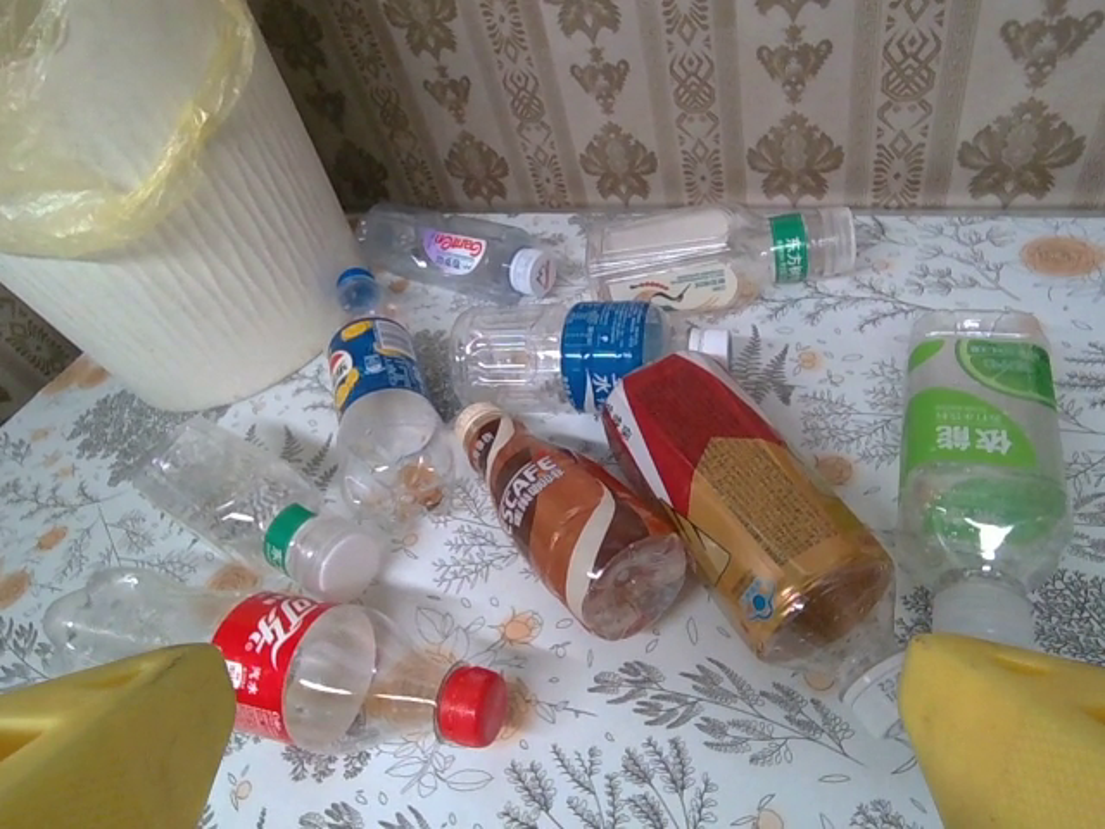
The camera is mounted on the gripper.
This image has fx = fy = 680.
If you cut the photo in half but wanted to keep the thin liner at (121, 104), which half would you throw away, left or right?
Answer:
Right
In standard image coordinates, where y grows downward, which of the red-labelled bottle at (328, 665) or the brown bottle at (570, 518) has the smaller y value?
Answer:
The brown bottle
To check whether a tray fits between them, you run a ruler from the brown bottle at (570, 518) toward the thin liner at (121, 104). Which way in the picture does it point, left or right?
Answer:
Left
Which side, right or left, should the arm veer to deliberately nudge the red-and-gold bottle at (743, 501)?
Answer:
Right
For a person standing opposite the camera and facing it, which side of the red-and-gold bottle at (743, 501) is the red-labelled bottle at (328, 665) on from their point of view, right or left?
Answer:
Right
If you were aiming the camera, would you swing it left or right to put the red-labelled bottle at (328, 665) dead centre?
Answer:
Left
